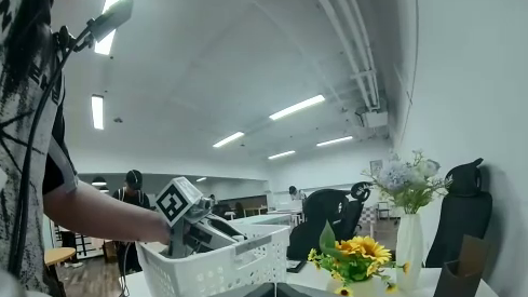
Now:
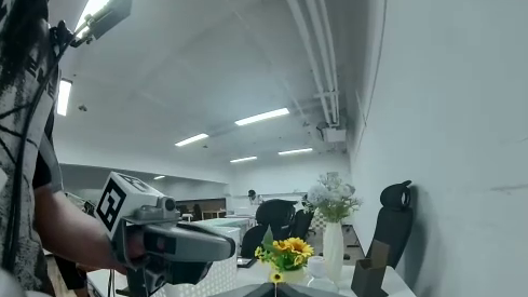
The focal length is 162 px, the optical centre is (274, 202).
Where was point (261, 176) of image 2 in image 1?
[301, 170]
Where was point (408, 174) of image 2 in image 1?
[471, 153]
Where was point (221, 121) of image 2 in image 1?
[255, 117]
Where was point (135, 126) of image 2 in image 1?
[173, 133]
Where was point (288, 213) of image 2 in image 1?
[340, 205]
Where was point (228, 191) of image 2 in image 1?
[268, 188]
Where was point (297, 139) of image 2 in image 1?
[335, 128]
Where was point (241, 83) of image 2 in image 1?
[270, 76]
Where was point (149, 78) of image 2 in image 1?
[179, 84]
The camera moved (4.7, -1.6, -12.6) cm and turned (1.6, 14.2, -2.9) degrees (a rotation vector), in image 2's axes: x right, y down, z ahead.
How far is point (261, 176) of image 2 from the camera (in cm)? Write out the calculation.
Match in image 1: (301, 170)
Lens distortion: small
With the camera's turn undone = (301, 170) rotated by (-1.6, -14.2, 2.9) degrees = (262, 175)
Shift in x = 262 - 261 = 1 px, too small to triangulate
Depth ~ 595.4 cm
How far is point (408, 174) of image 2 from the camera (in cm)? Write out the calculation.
Match in image 1: (471, 153)
Lens distortion: too large to triangulate
Depth ~ 85.8 cm
